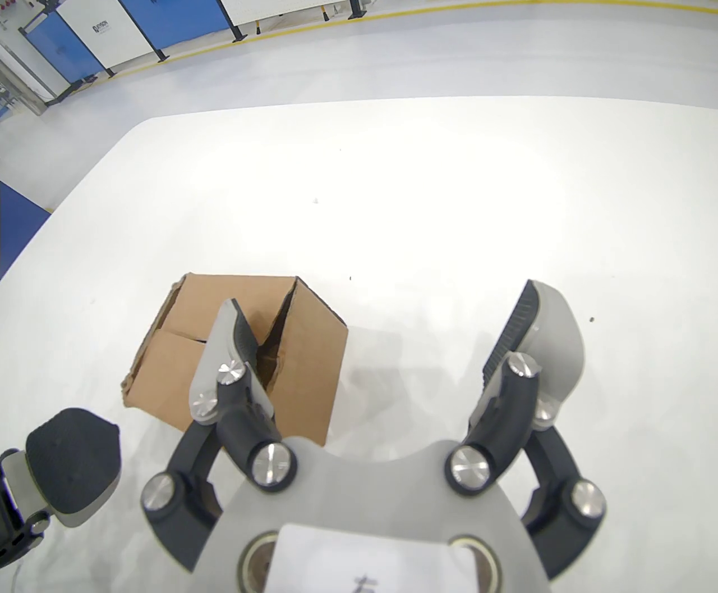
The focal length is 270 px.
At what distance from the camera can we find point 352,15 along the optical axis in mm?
2504

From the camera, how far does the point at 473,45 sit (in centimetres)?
174.5

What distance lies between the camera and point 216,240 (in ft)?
0.937

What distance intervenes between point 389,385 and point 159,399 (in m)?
0.128

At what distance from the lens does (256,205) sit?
29.9 cm

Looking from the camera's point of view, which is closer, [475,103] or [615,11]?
[475,103]

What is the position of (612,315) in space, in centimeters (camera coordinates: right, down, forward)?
(15.7, 1.8, 17.1)

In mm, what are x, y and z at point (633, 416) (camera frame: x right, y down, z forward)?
(147, 72, 144)

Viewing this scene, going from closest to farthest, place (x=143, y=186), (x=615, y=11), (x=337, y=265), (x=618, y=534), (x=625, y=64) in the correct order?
1. (x=618, y=534)
2. (x=337, y=265)
3. (x=143, y=186)
4. (x=625, y=64)
5. (x=615, y=11)

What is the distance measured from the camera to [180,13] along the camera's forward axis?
2867mm

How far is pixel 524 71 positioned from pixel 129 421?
2.153 metres

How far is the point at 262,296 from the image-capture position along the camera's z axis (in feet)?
0.423

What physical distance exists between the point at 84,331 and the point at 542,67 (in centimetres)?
219.2

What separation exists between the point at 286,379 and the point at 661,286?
0.241 m

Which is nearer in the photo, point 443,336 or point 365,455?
point 365,455

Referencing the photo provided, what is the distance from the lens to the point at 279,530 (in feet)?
0.161

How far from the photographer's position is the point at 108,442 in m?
0.129
